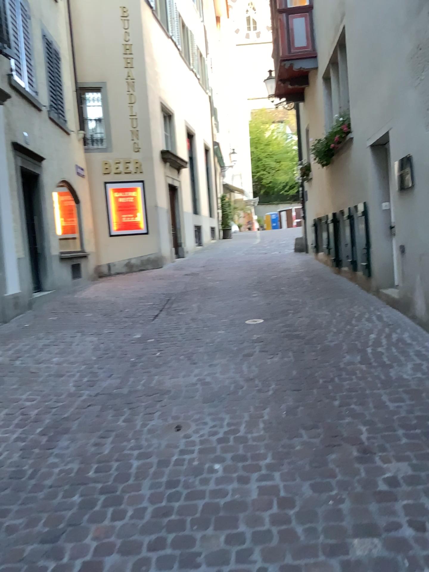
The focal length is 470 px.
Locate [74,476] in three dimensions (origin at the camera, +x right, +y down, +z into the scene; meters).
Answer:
(-0.73, 1.03, 2.49)

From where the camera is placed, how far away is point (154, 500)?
2.19m

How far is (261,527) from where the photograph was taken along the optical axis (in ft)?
6.32

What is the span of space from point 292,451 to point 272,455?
11cm

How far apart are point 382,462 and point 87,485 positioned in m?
1.47

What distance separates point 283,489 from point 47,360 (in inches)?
118

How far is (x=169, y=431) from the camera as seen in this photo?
290cm

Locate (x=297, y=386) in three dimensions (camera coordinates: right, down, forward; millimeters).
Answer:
(603, 770, 3416)

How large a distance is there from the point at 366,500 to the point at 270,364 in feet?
6.42

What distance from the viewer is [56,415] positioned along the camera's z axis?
3.28 m

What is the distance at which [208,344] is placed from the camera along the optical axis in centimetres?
475

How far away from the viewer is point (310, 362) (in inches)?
154

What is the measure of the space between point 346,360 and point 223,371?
101cm

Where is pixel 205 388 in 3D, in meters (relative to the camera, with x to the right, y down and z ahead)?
(-0.06, 0.82, 3.56)

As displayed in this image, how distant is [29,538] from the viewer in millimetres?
2039

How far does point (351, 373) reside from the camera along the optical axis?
140 inches

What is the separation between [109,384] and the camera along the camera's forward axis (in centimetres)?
381
